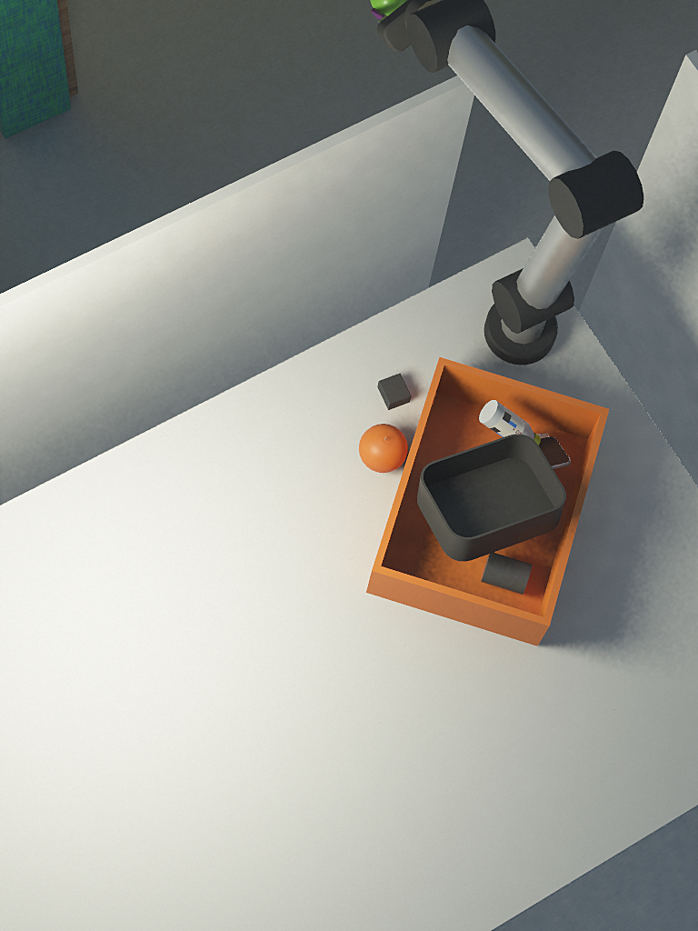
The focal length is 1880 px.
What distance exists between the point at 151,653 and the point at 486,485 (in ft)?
2.037

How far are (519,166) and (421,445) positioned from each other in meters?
1.462

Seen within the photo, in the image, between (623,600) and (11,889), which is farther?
(623,600)

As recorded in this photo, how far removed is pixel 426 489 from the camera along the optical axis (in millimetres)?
3049

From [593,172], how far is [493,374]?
1.717 feet

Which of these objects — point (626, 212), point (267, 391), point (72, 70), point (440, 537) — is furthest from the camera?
point (72, 70)

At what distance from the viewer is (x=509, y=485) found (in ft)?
10.306

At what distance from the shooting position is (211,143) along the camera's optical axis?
4.480 meters

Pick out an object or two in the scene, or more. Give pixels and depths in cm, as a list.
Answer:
- bin [490, 497]: 312.5 cm
- cylinder [506, 573]: 312.5 cm

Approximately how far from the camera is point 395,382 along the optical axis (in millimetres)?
3265

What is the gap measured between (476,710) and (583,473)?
17.09 inches

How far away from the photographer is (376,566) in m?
3.046

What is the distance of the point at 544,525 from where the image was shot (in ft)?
10.079

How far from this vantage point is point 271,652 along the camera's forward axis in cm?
310.6

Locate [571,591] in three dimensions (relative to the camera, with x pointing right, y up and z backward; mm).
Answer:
(376, -213, -3180)

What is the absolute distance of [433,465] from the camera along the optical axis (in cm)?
308.7

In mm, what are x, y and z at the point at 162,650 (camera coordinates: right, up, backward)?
(-307, -304, -3095)
